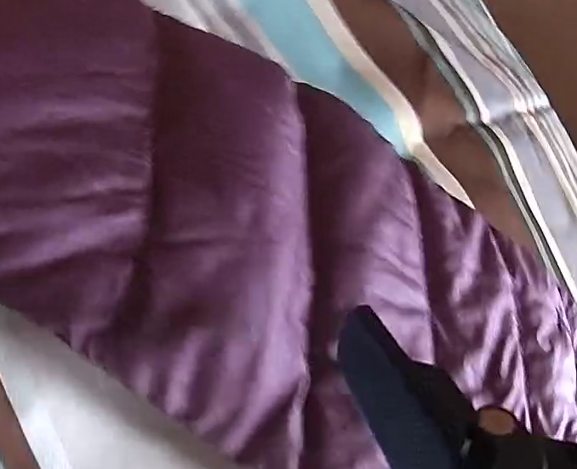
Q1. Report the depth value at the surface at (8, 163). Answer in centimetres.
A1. 9.5 cm

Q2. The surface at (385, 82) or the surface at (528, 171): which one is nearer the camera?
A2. the surface at (385, 82)

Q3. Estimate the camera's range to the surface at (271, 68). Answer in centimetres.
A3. 14.9 cm

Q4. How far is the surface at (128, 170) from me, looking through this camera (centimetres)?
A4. 11.0 cm

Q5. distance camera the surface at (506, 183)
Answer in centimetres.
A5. 24.7 cm

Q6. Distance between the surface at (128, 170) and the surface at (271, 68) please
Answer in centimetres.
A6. 6.1 cm

